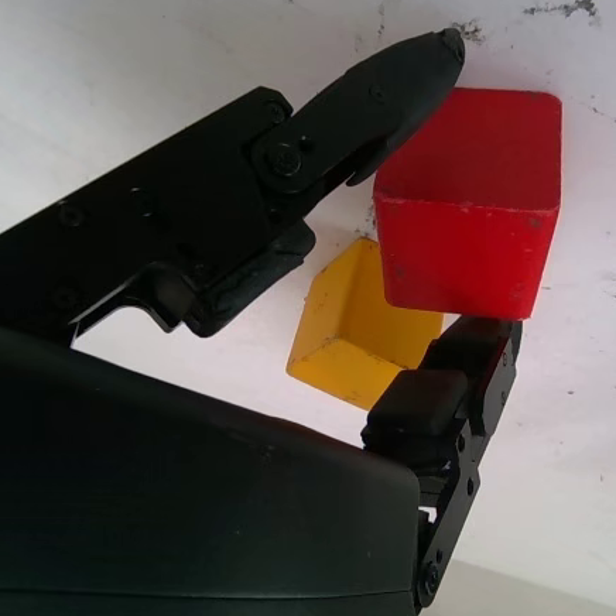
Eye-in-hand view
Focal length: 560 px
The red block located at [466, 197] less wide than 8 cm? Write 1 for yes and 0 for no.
1
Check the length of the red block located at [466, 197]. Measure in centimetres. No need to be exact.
6 cm
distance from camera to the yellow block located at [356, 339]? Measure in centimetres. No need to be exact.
21 cm
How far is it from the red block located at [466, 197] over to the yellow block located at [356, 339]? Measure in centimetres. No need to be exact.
8 cm
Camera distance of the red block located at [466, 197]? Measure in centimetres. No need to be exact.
14 cm
